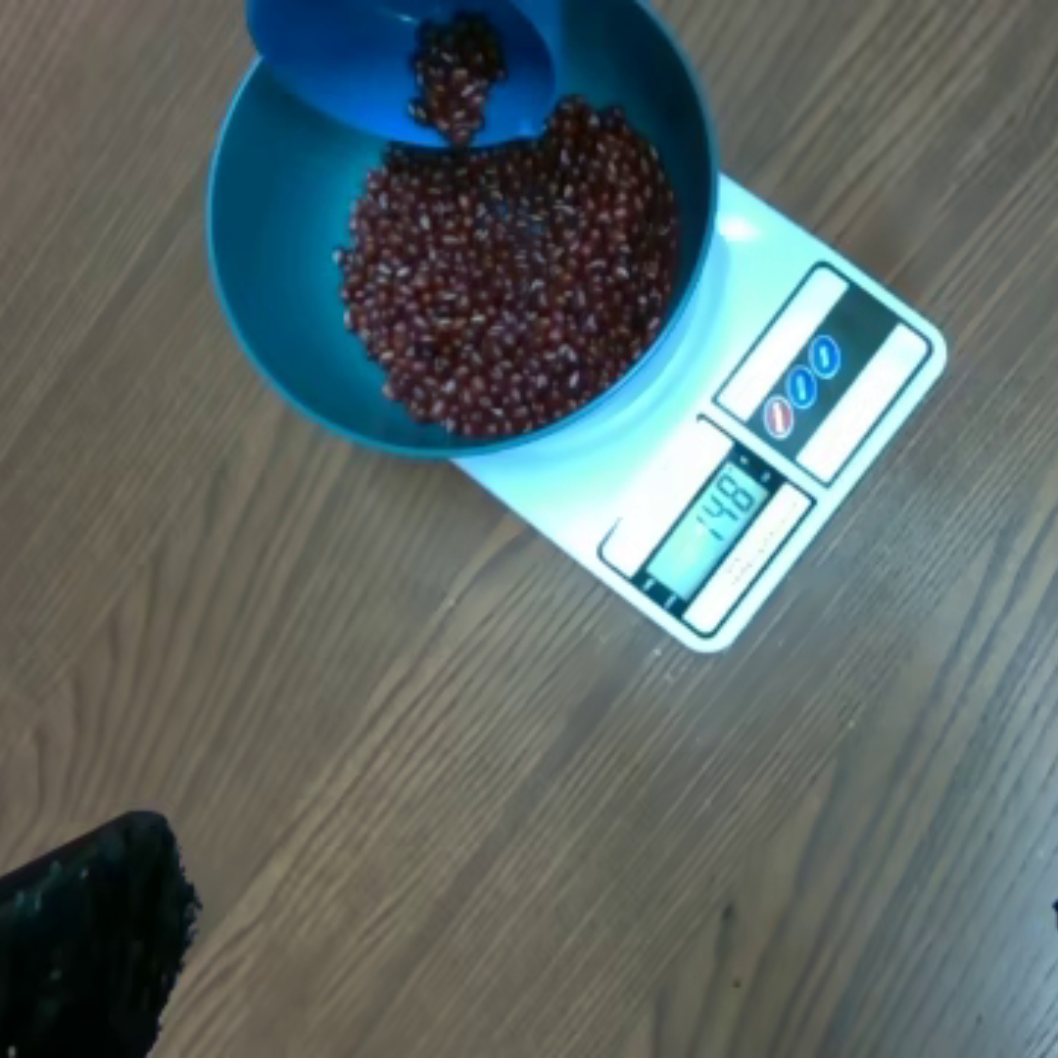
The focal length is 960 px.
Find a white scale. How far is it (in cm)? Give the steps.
Location: (686, 489)
Edges: (586, 565), (833, 250)
Span in the image = √((833 - 586)² + (565 - 250)²) = 400 px
Real span ≈ 15.2 cm
Depth = focal length × real span / span in the image = 960 × 15.2 / 400 = 36.5 cm
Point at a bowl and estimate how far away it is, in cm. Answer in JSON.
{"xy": [292, 160], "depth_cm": 33.4}
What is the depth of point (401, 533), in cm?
39.9
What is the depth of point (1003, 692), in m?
0.359
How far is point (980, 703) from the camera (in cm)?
36.0
